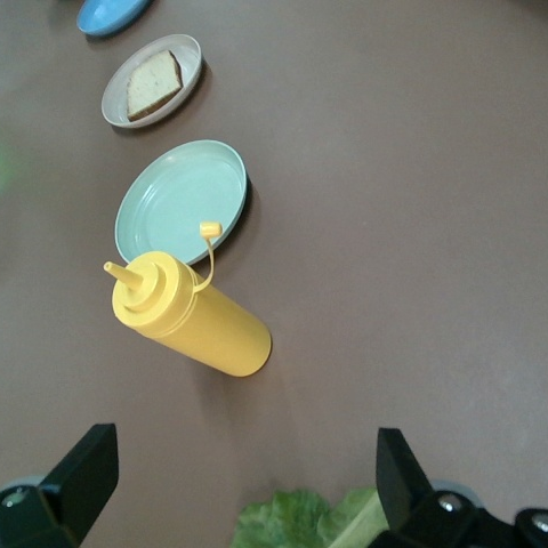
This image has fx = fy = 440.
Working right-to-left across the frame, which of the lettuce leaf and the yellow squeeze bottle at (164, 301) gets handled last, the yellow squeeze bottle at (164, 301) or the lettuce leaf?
The yellow squeeze bottle.
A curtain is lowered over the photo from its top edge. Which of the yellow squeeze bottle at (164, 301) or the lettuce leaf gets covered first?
The yellow squeeze bottle.
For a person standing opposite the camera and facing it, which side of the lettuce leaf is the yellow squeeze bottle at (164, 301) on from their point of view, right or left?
Right.
